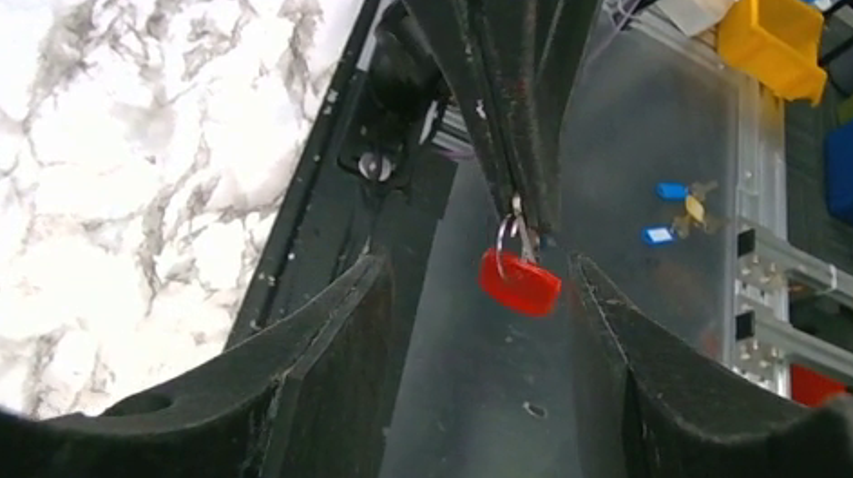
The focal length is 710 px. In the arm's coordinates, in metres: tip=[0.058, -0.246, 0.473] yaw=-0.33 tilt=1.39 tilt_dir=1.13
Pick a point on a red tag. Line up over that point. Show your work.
Red tag: at (513, 283)
Where the gripper would land: (186, 471)
Gap right in the picture ≈ 0.027 m
Gap up in the picture ≈ 0.013 m
Picture right, in the arm's axes = (cos(yaw), sin(yaw)) = (cos(-0.33), sin(-0.33)) = (0.946, -0.324)
Picture up, in the arm's axes = (-sin(yaw), cos(yaw)) = (0.324, 0.946)
Move = gap right * picture right + gap up * picture up = 0.027 * (0.946, -0.324) + 0.013 * (0.324, 0.946) = (0.030, 0.004) m
Goal = tip + move = (0.058, -0.246) + (0.030, 0.004) = (0.088, -0.242) m
Length of the move = sqrt(0.030^2 + 0.004^2) = 0.030 m
Lined up before moving (within 0.02 m)? 0.030 >= 0.02, so no
